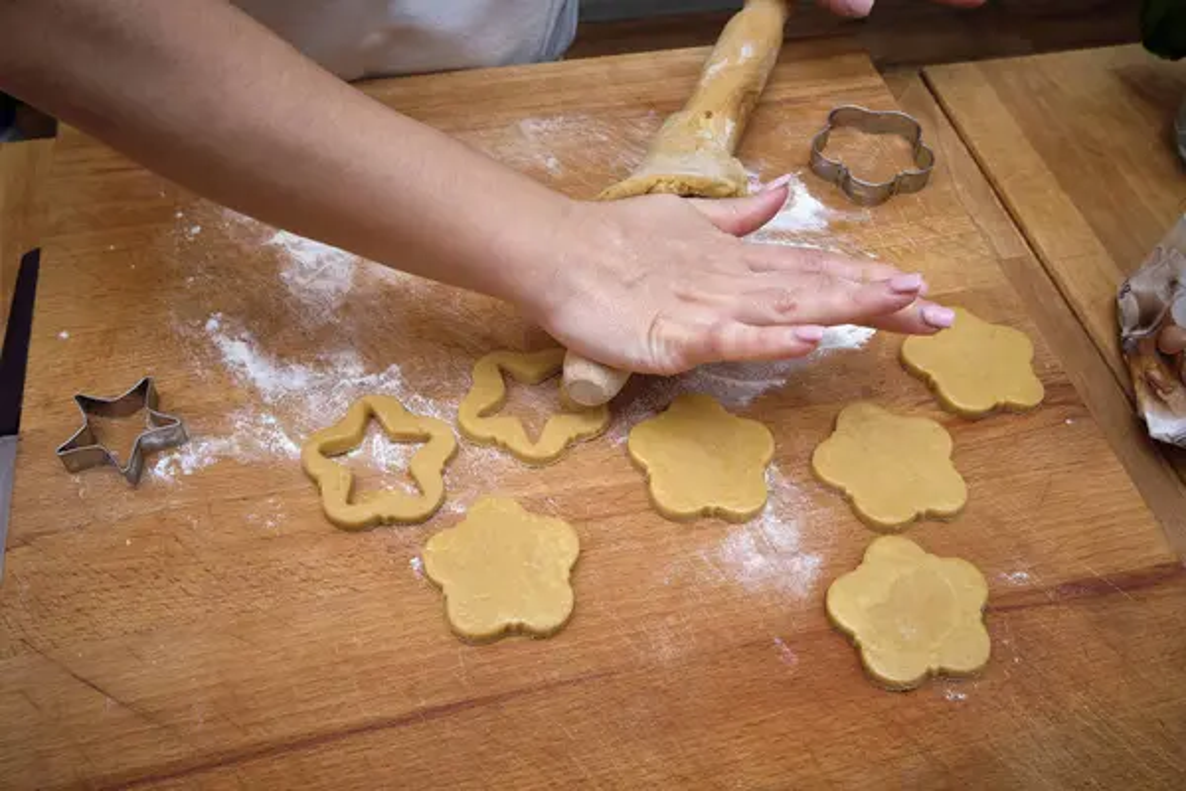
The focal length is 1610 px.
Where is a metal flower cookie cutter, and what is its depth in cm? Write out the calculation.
Location: (872, 127)
Edges: (811, 145), (933, 163)
Size in the image = √((933 - 811)² + (163 - 145)²) = 123 px
Actual size ≈ 6.0 cm
Distance = focal length × actual size / size in the image = 1610 × 6.0 / 123 = 78.5 cm
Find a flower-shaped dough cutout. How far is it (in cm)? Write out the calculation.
Location: (912, 614)
Edges: (841, 578), (989, 651)
Size in the image = √((989 - 841)² + (651 - 578)²) = 165 px
Actual size ≈ 6.3 cm
Distance = focal length × actual size / size in the image = 1610 × 6.3 / 165 = 61.5 cm
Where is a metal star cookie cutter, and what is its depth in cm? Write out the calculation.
Location: (121, 408)
Edges: (58, 453), (172, 416)
Size in the image = √((172 - 58)² + (453 - 416)²) = 120 px
Actual size ≈ 4.9 cm
Distance = focal length × actual size / size in the image = 1610 × 4.9 / 120 = 65.7 cm
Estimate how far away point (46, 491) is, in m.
0.645
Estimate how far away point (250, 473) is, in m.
0.653
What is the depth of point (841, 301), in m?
0.639
